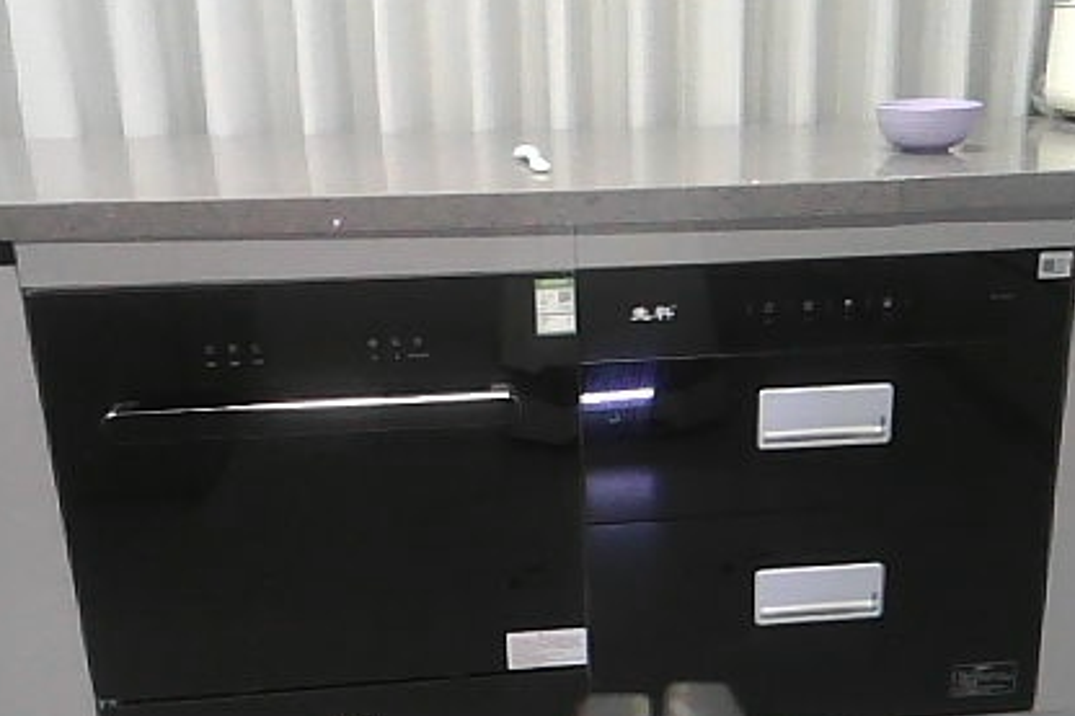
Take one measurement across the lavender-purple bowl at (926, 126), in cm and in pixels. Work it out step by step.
True span ≈ 11.6 cm
Endpoints: (879, 126), (975, 126)
Span in pixels = 975 − 879 = 96 px
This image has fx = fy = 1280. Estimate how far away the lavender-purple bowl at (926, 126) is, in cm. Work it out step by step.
Depth = focal length × true span / span in pixels = 1280 × 11.6 / 96 = 154.7 cm
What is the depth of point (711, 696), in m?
0.11
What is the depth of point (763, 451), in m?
1.52
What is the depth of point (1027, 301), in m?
1.49
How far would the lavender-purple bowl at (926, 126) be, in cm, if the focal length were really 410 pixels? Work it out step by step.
Depth = focal length × true span / span in pixels = 410 × 11.6 / 96 = 49.5 cm
